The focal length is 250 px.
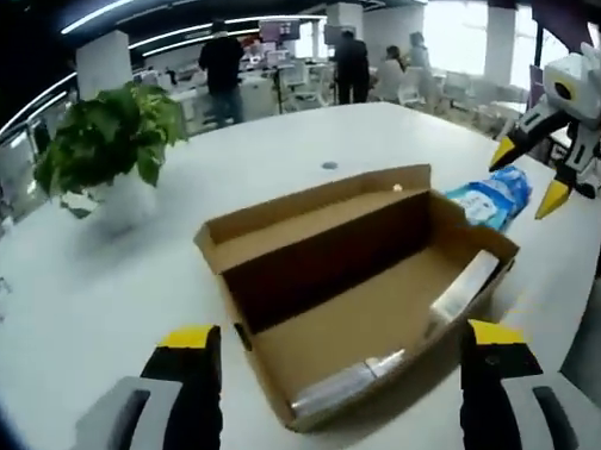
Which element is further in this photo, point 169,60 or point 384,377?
point 169,60

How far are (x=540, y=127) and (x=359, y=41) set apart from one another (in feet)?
10.739

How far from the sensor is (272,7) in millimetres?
4519

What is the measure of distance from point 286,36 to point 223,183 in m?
3.197

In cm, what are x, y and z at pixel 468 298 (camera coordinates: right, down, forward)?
(15.9, 7.4, 19.7)

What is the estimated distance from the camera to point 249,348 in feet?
0.601

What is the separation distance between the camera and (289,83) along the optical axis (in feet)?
14.954

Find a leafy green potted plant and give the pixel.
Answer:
(112, 147)

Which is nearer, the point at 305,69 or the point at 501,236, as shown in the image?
the point at 501,236

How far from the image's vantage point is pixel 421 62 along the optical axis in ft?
8.417

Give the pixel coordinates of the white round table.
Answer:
[94, 289]

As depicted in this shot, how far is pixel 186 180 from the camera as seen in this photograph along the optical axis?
23.97 inches

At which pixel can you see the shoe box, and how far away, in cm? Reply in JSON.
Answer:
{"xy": [357, 289], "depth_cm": 30.2}

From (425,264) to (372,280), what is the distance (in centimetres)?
8.1

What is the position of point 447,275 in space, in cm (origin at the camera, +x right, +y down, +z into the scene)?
(19.7, 7.2, 29.5)

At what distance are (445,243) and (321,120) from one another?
75.2 centimetres

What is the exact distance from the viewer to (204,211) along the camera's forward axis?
1.585 ft

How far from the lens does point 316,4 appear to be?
451.8 cm

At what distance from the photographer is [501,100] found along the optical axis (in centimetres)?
293.4

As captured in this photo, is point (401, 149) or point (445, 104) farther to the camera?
point (445, 104)
